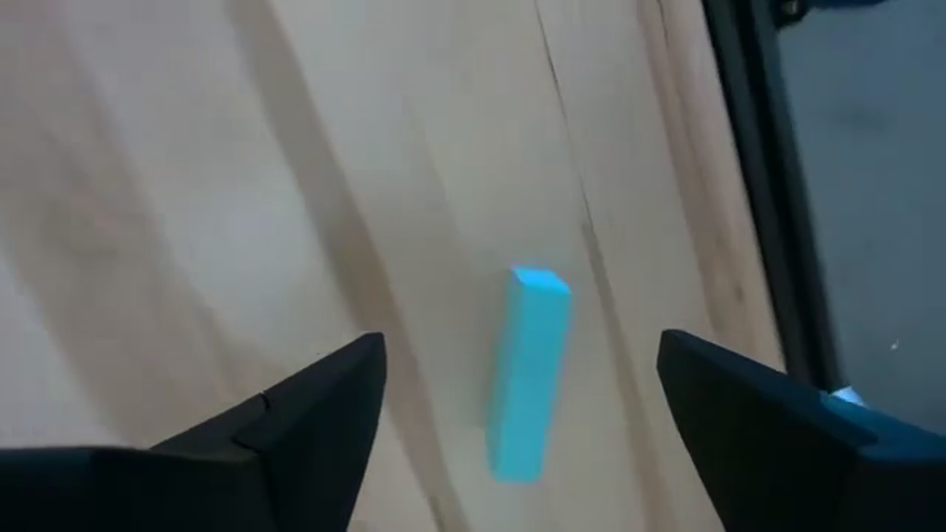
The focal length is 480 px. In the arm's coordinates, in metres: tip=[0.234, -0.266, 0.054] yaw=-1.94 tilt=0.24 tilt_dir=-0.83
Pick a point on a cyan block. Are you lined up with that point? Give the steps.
Cyan block: at (534, 339)
Spot straight below the gripper: (487, 299)
Error right in the image ≈ 0.012 m
Error up in the image ≈ -0.008 m
Image right, in the arm's axes = (cos(yaw), sin(yaw)) = (cos(-1.94), sin(-1.94)) = (-0.361, -0.933)
Image up, in the arm's axes = (-sin(yaw), cos(yaw)) = (0.933, -0.361)
Move = error right * image right + error up * image up = 0.012 * (-0.361, -0.933) + (-0.008) * (0.933, -0.361) = (-0.012, -0.008) m
New position = tip + move = (0.234, -0.266) + (-0.012, -0.008) = (0.222, -0.274) m
Distance to move = sqrt((-0.012)^2 + (-0.008)^2) = 0.014 m
Lined up (within 0.02 m)? 0.014 < 0.02, so yes
